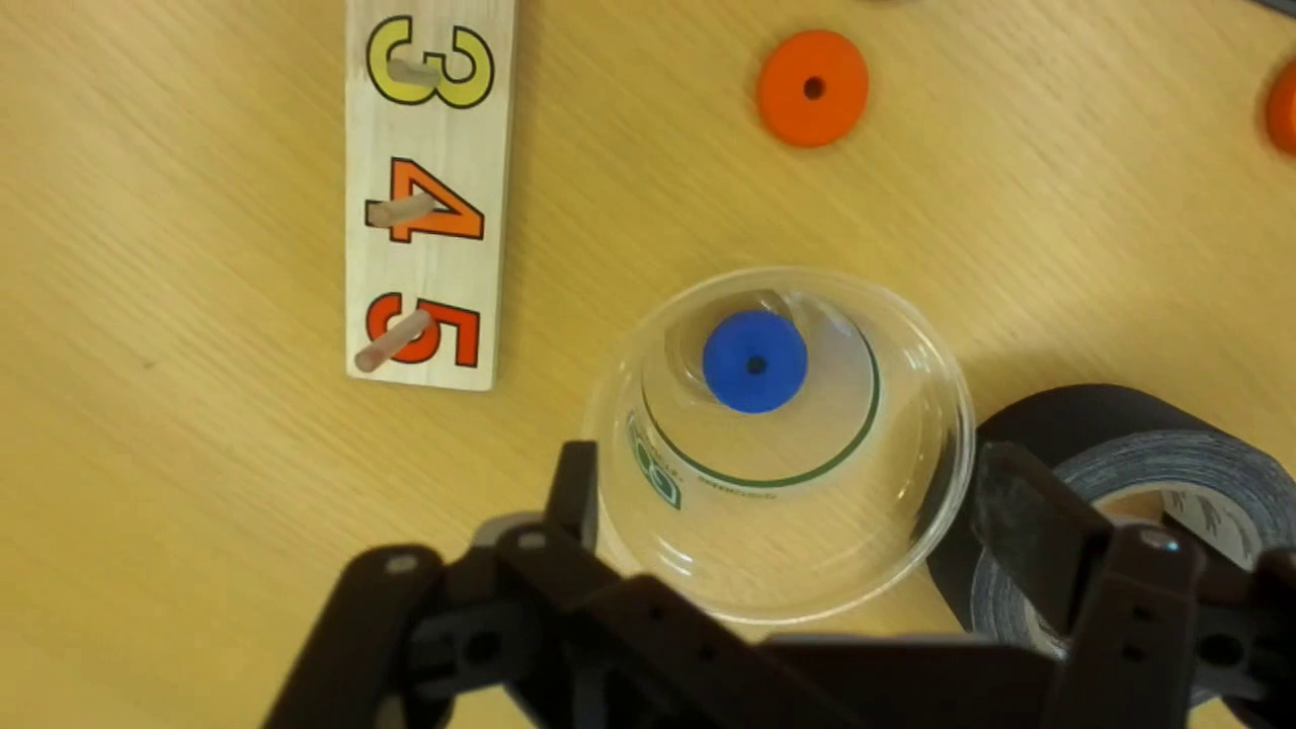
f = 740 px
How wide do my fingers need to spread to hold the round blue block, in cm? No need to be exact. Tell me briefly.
Measured across, the round blue block comes to 4 centimeters.
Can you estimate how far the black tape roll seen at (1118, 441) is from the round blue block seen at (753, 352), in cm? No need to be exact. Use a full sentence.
Between the round blue block seen at (753, 352) and the black tape roll seen at (1118, 441), the distance is 12 centimeters.
